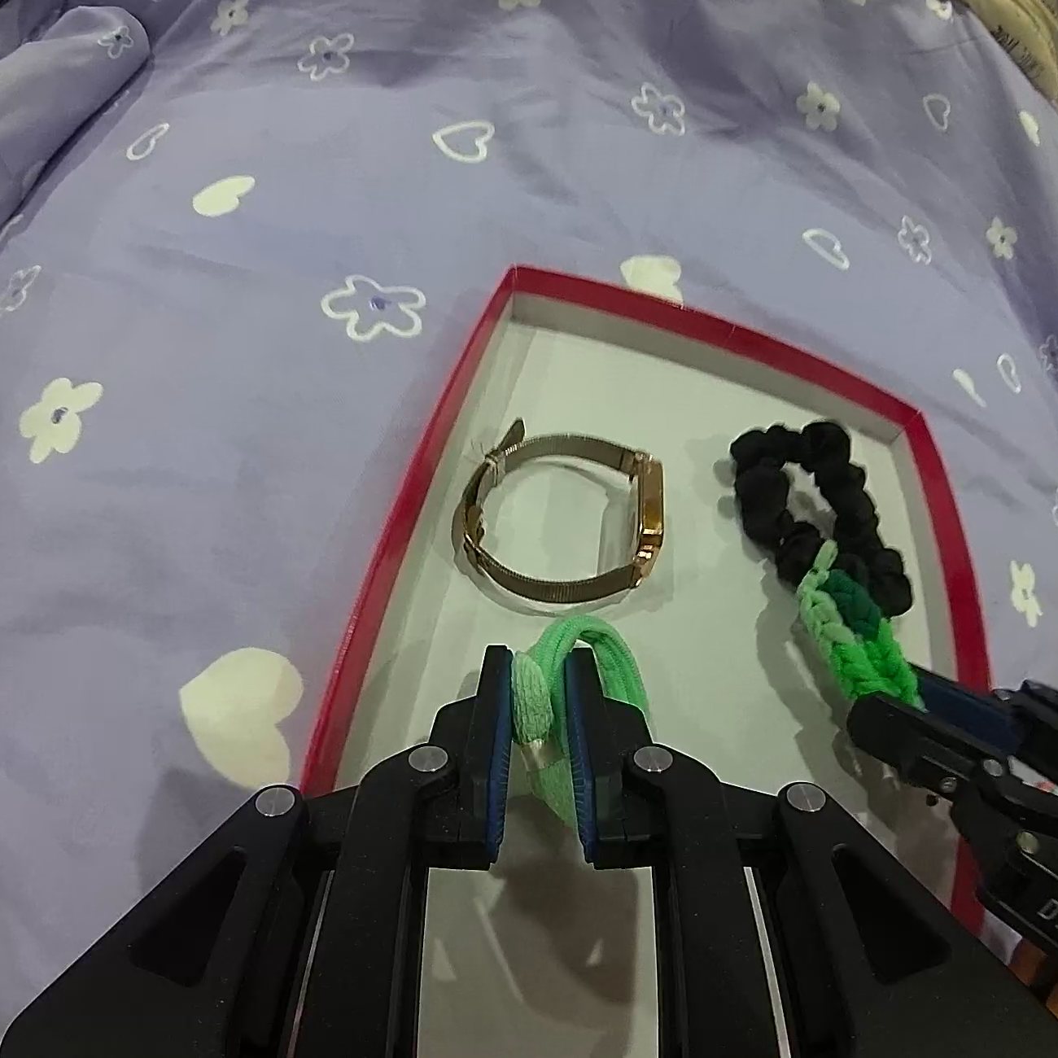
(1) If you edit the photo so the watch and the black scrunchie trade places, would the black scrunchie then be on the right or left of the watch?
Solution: left
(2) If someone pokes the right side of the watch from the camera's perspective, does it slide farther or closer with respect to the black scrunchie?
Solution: farther
